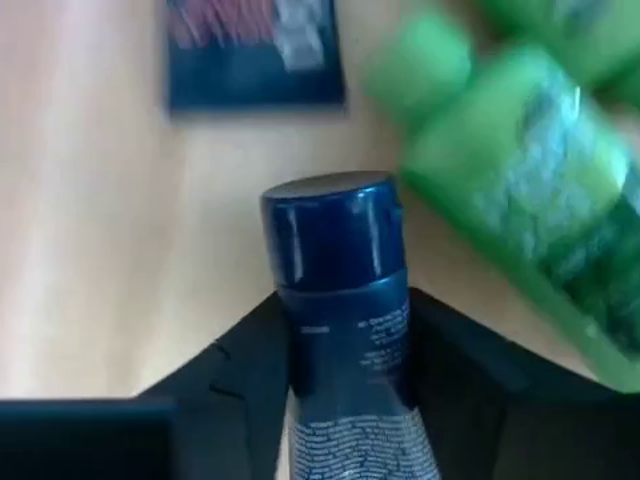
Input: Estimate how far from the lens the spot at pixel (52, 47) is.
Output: 116 millimetres
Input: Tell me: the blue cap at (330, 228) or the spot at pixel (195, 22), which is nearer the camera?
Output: the blue cap at (330, 228)
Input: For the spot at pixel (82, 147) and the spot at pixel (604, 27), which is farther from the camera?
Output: the spot at pixel (82, 147)
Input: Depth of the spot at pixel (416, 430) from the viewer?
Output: 87 millimetres
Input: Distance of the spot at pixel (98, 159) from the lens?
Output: 120 millimetres
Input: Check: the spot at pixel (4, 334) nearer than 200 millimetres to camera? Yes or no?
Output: yes
